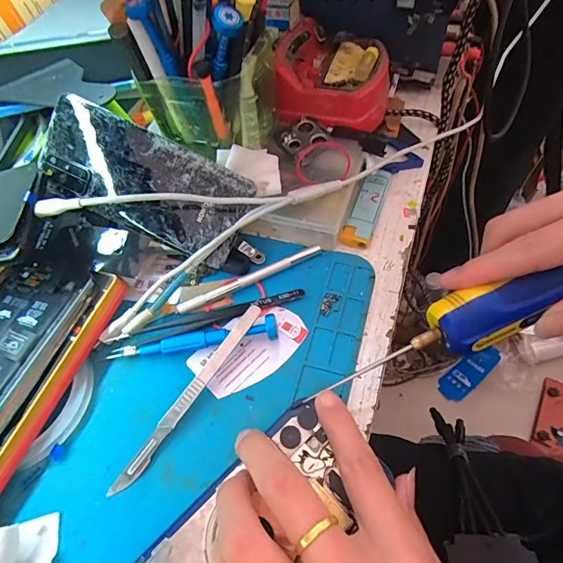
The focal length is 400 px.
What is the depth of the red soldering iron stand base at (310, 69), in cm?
34.5
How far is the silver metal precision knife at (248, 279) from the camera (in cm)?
29.2
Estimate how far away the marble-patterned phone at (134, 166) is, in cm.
29.2
